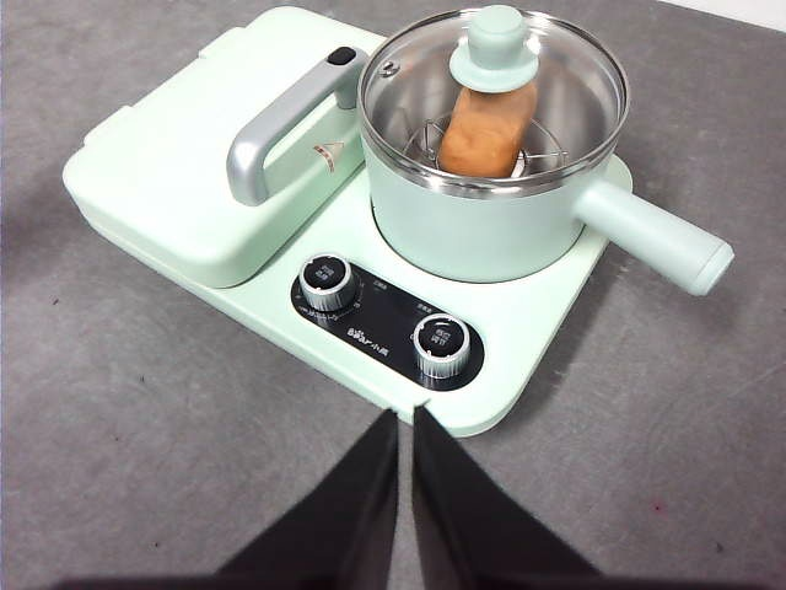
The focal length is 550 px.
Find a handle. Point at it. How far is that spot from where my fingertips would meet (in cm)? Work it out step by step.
Where the fingertips would meet: pixel (407, 426), depth ≈ 12.3 cm
Handle: pixel (337, 74), depth ≈ 37.3 cm
Ahead = object depth − fingertip depth = 37.3 − 12.3 = 25.0 cm
Right of the fingertips ≈ -4.5 cm
Down from the fingertips ≈ -17.7 cm
Total distance = √(ahead² + right² + down²) = √(25.0² + (-4.5)² + (-17.7)²) = 31.0 cm
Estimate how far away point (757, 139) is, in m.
0.496
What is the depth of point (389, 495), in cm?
10.2
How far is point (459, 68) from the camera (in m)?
0.305
